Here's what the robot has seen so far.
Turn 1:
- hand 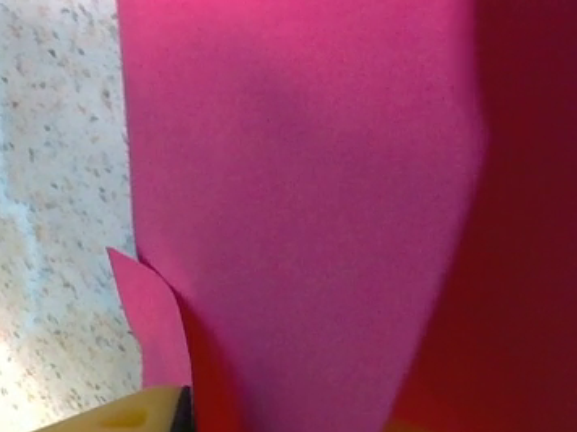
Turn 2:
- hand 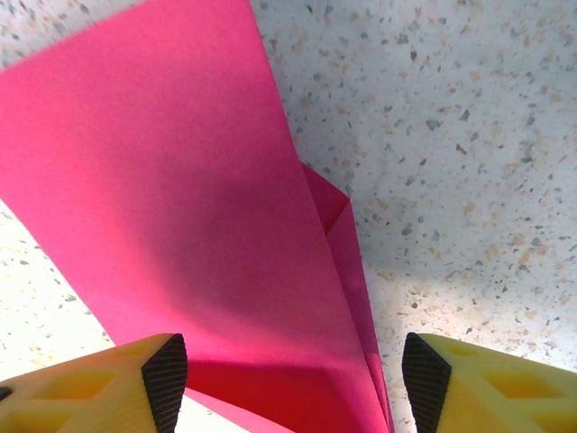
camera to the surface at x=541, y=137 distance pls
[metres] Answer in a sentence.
The camera is 0.108 meters from the surface at x=541, y=137.

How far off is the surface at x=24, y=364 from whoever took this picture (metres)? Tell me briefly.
Around 0.138 meters.

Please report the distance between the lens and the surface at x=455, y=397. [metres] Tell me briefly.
About 0.066 meters.

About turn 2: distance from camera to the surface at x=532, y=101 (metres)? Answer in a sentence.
I'd estimate 0.106 meters.

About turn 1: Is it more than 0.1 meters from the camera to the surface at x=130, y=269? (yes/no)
Yes

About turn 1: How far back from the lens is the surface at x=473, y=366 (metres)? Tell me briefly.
Roughly 0.084 meters.

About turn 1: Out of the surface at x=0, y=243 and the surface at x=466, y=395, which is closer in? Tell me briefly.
Looks like the surface at x=466, y=395.

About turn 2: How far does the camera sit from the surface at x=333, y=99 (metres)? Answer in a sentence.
It's roughly 0.109 meters from the lens.

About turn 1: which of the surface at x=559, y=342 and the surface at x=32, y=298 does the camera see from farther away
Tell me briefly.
Farther: the surface at x=32, y=298

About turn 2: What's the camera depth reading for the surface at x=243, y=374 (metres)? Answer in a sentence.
I'd estimate 0.129 meters.

